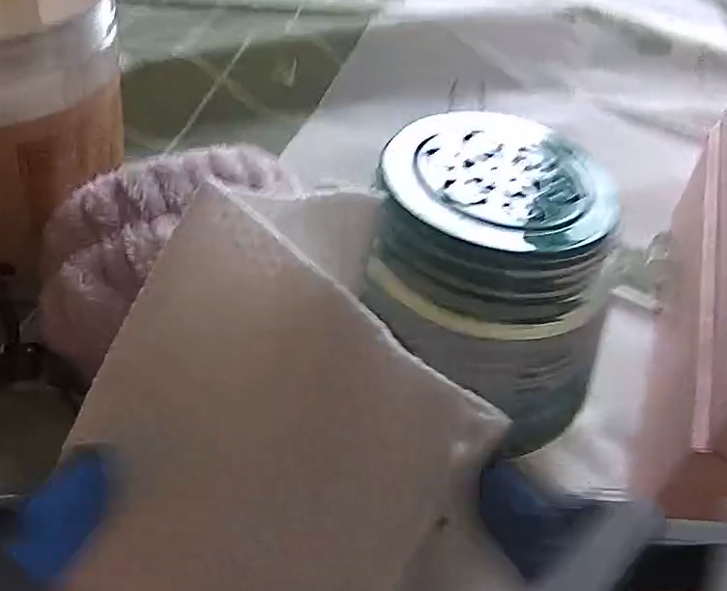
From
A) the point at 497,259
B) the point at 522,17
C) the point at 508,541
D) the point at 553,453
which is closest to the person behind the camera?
the point at 508,541

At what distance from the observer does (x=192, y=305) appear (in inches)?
6.50

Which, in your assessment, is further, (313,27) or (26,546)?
(313,27)

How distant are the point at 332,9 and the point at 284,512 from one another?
31.6 cm

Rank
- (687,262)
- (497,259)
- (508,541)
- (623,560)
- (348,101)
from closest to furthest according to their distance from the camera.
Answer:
1. (623,560)
2. (508,541)
3. (497,259)
4. (687,262)
5. (348,101)

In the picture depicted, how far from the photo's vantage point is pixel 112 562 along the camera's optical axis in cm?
15.7

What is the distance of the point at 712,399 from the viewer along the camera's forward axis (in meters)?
0.167

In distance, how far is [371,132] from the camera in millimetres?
343

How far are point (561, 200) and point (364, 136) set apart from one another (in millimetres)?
173

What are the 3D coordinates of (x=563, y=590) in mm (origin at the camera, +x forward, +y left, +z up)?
(72, -22, -32)

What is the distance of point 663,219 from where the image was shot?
1.075 feet

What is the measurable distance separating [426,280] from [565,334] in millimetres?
38

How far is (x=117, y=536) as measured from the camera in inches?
6.20

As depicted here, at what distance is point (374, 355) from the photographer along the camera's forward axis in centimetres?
15.2

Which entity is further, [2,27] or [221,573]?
[2,27]

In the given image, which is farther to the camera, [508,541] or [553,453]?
[553,453]

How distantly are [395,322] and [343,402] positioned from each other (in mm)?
37

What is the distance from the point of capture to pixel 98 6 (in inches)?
7.57

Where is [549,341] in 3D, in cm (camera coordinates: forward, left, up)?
(17.7, -4.7, -1.2)

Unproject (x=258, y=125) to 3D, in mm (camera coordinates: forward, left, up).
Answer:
(331, 49, 80)

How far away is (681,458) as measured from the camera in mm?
165

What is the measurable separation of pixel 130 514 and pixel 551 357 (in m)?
0.110

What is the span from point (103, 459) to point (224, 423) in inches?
1.58
